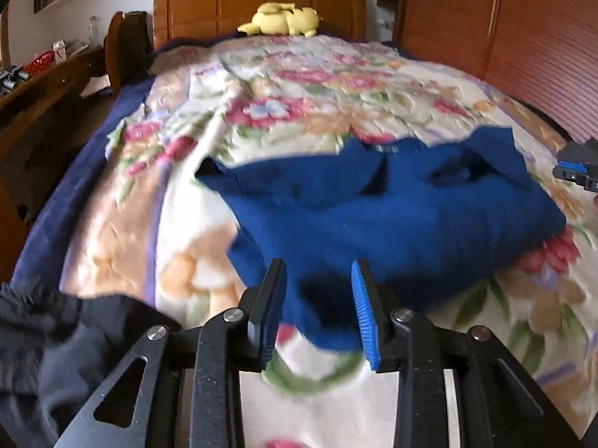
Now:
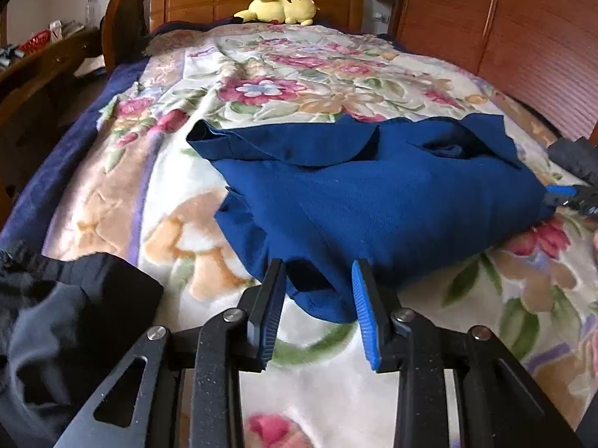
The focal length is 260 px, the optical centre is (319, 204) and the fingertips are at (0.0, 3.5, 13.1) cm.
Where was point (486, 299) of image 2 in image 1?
[493, 324]
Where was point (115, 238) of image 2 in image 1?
[131, 273]
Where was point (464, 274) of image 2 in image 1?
[472, 302]
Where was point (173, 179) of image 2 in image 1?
[184, 213]
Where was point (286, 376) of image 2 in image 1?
[299, 404]
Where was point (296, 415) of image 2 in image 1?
[308, 441]
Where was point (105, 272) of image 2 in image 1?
[124, 315]
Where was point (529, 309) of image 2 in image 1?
[535, 331]
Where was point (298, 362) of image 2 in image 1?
[310, 391]
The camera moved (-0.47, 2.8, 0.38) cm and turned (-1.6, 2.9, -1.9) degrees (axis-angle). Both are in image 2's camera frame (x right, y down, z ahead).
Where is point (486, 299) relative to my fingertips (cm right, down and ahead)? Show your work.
Match in image 1: (493, 324)
Lens distortion: too large to triangulate
Depth ≈ 22.1 cm
Right of the camera ≈ 17.8 cm
Down from the camera ≈ 10.1 cm
Offset = (right, down, depth) - fingertips = (17.8, 10.1, 22.1) - (0.0, 3.5, 13.1) = (17.8, 6.6, 9.0) cm
Between the fingers? no
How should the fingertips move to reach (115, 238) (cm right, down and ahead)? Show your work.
Match in image 1: (131, 273)
Lens distortion: too large to triangulate
Depth ≈ 21.3 cm
Right of the camera ≈ -21.8 cm
Down from the camera ≈ 3.6 cm
Offset = (right, down, depth) - fingertips = (-21.8, 3.6, 21.3) - (0.0, 3.5, 13.1) = (-21.8, 0.1, 8.2) cm
Between the fingers? no
